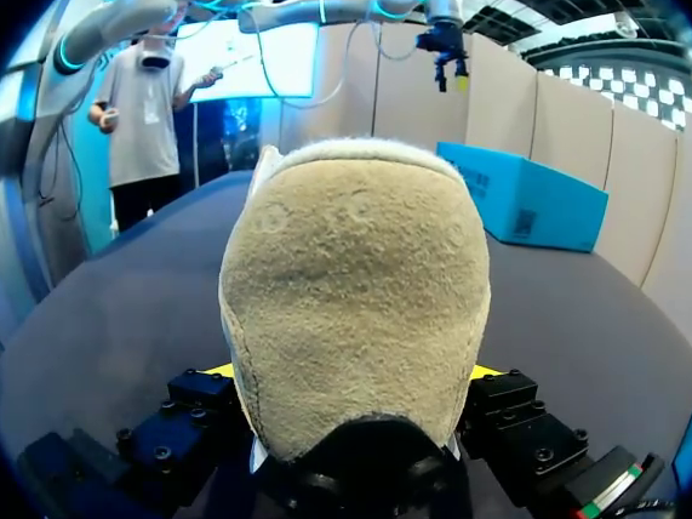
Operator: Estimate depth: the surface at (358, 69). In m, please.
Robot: Approx. 1.52 m.
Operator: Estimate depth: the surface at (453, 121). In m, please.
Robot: Approx. 1.53 m.
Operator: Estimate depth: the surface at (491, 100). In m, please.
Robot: Approx. 1.41 m.
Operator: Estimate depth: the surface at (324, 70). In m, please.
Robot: Approx. 1.55 m.
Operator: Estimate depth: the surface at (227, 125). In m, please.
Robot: Approx. 1.76 m.
